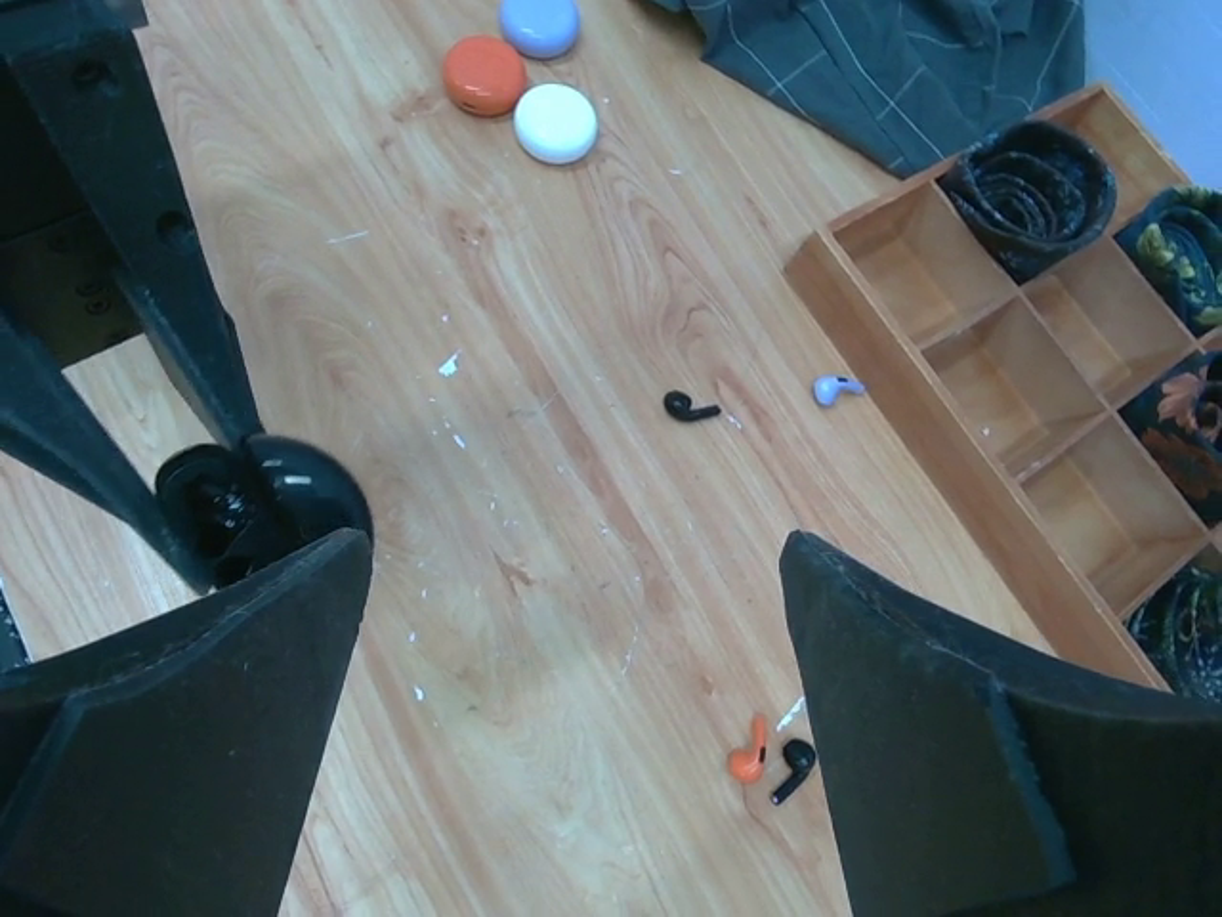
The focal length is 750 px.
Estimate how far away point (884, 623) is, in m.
0.097
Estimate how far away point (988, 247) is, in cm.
41.9
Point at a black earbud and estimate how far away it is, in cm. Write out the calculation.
Pixel: (799, 755)
Edges: (790, 794), (803, 741)
Size in the image = √((803 - 790)² + (794 - 741)²) = 55 px
Physical size ≈ 2.6 cm
Distance from the camera = focal length · physical size / size in the image = 750 · 2.6 / 55 = 35.5 cm
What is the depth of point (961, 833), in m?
0.077
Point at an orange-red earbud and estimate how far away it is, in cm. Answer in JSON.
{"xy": [745, 763], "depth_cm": 35.6}
